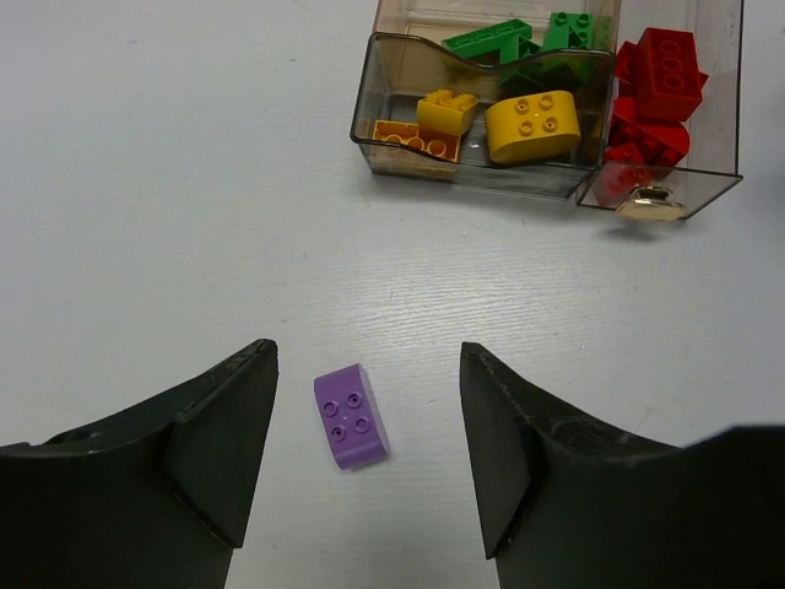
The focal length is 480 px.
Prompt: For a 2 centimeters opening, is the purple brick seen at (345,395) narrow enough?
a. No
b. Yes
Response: a

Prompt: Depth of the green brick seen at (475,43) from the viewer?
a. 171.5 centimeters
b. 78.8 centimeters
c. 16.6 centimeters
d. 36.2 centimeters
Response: d

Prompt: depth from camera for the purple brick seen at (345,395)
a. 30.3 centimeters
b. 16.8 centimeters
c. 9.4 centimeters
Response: a

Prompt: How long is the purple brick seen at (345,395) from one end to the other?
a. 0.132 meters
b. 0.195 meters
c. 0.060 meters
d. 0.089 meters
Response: c

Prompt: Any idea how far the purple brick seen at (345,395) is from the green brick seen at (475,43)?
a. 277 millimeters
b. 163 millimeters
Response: a

